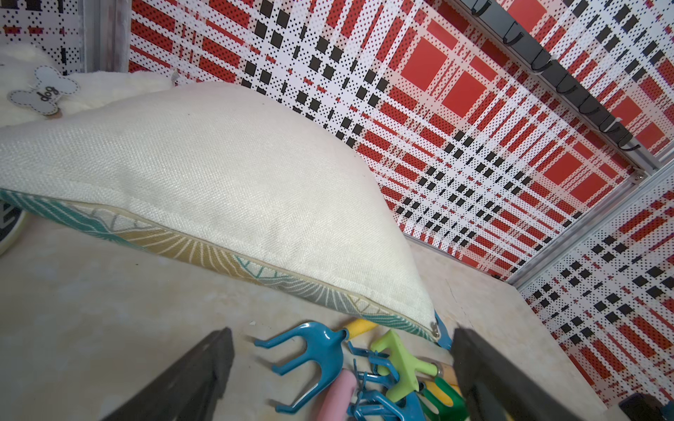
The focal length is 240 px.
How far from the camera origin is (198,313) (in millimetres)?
259

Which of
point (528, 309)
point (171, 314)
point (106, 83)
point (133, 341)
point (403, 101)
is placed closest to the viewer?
point (133, 341)

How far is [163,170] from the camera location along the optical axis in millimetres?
191

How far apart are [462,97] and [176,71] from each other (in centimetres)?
60.0

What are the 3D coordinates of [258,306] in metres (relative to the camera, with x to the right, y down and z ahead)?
(-0.104, 0.116, 0.298)

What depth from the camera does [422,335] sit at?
0.923 feet

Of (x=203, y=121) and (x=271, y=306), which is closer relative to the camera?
(x=203, y=121)

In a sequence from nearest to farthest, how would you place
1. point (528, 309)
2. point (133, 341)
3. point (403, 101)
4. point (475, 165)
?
point (133, 341), point (403, 101), point (475, 165), point (528, 309)

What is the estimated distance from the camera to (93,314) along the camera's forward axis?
215mm

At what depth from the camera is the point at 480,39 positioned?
469 mm

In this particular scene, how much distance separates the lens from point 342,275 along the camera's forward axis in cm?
24.6

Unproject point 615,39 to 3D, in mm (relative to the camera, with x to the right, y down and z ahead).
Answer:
(554, -318, 475)

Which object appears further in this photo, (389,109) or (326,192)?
(389,109)

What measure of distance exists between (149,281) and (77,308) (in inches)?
2.12

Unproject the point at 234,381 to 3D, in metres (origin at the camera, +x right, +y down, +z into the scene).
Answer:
(-0.103, 0.158, 0.230)

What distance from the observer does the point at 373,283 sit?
0.844 feet

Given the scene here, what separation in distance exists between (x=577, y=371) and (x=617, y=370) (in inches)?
3.62

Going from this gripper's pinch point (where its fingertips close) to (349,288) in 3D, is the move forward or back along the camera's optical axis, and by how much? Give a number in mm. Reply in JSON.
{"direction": "forward", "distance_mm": 155}

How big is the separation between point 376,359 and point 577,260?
0.80 meters

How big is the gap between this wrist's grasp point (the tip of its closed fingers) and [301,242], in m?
0.14

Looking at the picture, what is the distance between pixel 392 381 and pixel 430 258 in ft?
1.29

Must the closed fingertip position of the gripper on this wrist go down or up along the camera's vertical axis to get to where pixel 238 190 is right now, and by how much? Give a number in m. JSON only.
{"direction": "up", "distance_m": 0.065}

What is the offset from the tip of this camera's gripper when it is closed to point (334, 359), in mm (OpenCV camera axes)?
(-8, 116, 183)

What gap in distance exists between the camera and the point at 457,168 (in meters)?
0.63

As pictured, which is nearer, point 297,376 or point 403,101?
point 297,376

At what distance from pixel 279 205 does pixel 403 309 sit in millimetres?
175

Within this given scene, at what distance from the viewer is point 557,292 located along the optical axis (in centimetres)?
73.4
